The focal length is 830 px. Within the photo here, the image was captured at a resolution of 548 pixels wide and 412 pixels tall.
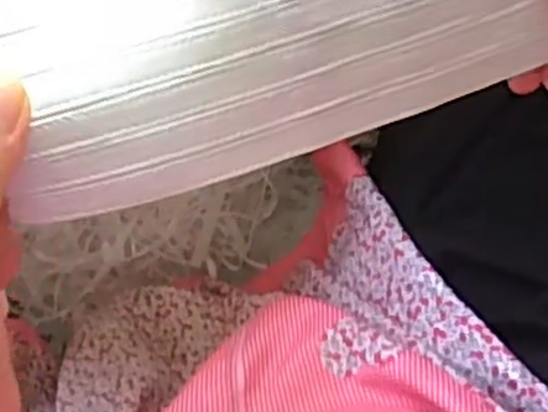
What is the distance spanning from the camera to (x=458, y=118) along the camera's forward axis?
530 millimetres

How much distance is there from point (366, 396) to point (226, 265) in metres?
0.33

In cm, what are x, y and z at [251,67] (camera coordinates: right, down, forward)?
(-0.7, -4.3, 25.8)

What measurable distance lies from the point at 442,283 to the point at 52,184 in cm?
30.7

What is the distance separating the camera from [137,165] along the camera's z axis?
10.17 inches

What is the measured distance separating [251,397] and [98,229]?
1.053ft

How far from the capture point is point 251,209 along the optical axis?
2.516ft

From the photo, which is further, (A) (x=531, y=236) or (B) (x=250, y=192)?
(B) (x=250, y=192)

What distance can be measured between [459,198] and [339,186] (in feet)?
0.35

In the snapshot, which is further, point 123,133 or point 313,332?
point 313,332

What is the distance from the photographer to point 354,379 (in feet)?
1.61

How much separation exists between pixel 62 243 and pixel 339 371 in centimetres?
35.1

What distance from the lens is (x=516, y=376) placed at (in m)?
0.47

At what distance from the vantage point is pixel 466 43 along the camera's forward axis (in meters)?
0.29

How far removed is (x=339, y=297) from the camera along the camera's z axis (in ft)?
1.87

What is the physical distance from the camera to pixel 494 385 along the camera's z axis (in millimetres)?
480

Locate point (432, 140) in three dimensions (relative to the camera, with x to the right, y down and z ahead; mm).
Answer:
(103, -43, 544)

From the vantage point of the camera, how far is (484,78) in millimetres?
295

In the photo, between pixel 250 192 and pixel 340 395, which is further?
pixel 250 192

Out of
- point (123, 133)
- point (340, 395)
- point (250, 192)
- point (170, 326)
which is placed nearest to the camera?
point (123, 133)

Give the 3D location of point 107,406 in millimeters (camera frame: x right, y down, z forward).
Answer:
(-111, 133, 556)

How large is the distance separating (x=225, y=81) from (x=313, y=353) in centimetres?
28.0

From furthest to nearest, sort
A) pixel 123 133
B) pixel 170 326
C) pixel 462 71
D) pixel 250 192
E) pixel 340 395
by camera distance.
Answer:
pixel 250 192 > pixel 170 326 > pixel 340 395 > pixel 462 71 > pixel 123 133
